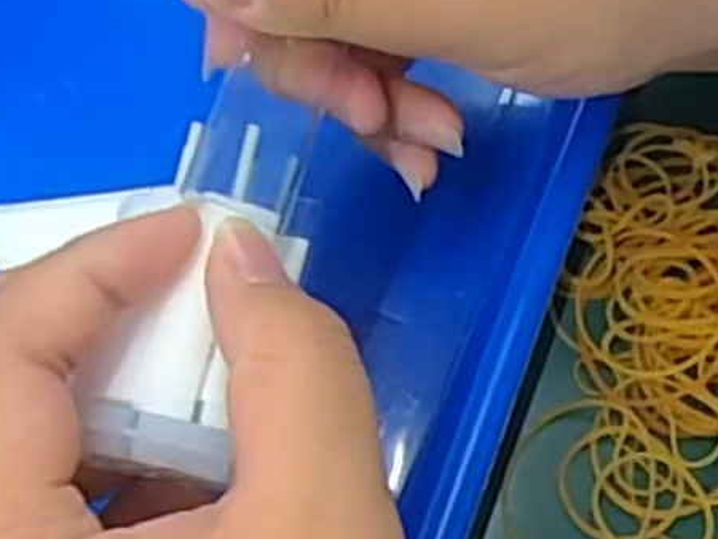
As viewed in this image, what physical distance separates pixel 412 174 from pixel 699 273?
3.66 inches

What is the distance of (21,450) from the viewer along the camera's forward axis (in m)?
0.174

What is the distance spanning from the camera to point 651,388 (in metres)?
0.284

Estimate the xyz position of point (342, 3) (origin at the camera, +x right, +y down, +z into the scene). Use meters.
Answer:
(-0.002, -0.051, 0.213)

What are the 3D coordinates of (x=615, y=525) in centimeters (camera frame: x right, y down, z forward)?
(7.0, 7.0, 27.9)

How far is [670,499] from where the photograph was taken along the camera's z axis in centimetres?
27.8

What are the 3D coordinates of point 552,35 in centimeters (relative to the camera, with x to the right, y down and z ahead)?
(4.1, -4.8, 22.1)

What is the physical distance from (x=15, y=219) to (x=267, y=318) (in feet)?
0.472

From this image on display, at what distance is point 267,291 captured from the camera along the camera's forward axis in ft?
0.655

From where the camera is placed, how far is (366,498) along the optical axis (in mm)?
181

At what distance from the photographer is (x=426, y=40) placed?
22.0 centimetres

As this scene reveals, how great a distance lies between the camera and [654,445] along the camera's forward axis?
280 millimetres

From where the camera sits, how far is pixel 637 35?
0.743ft

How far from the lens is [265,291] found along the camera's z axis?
20.0cm
